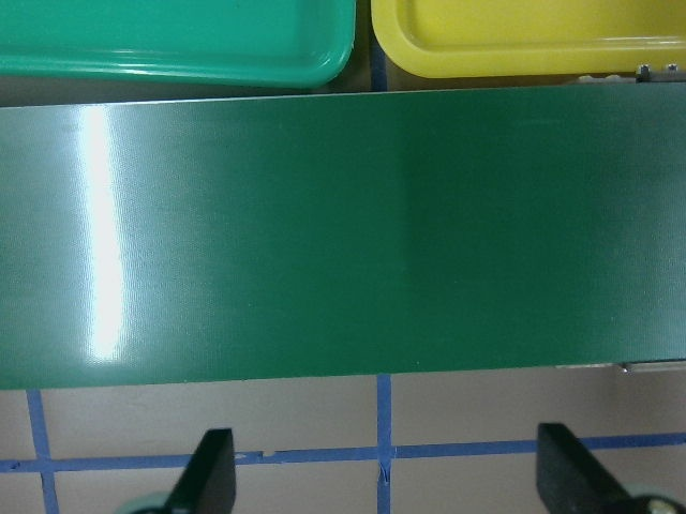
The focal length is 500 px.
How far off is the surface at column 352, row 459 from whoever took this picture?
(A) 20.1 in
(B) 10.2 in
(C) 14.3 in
(C)
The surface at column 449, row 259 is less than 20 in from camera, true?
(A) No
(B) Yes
(B)
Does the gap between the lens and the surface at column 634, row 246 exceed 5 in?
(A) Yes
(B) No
(A)
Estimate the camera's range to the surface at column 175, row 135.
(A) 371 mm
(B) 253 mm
(B)
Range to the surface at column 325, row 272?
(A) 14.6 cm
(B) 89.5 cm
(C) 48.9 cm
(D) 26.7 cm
(D)
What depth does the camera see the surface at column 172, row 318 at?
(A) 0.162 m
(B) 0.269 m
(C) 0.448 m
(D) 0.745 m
(B)
